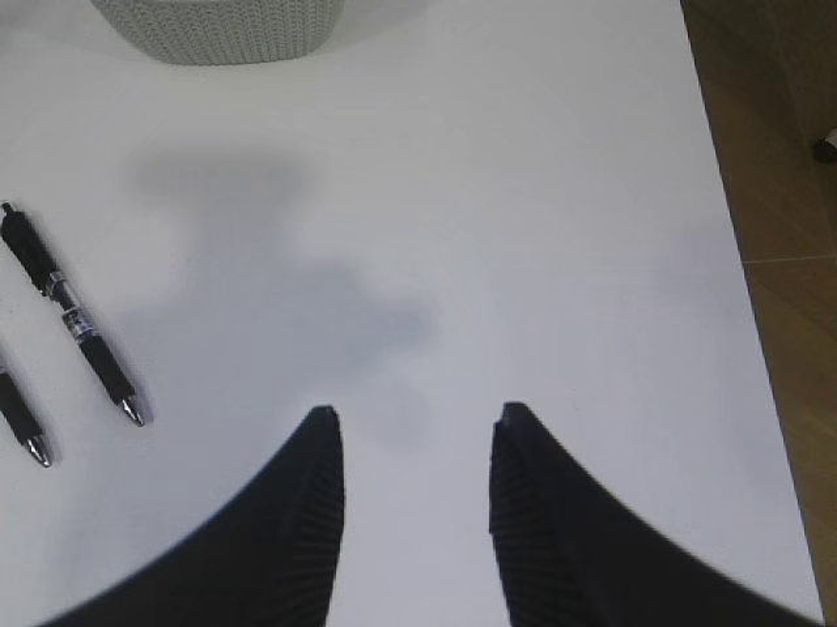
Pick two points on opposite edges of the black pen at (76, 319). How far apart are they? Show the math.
Physical span ≈ 13.8 cm
Endpoints: (5, 214), (144, 420)
Span in pixels = sqrt((144 - 5)^2 + (420 - 214)^2) = 249 px
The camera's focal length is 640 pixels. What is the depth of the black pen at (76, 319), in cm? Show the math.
Distance = focal length * physical span / span in pixels = 640 * 13.8 / 249 = 35.5 cm
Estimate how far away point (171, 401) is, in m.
0.35
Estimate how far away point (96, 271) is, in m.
0.36
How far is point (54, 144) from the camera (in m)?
0.38
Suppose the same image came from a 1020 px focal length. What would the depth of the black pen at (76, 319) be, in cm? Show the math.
Distance = focal length * physical span / span in pixels = 1020 * 13.8 / 249 = 56.5 cm
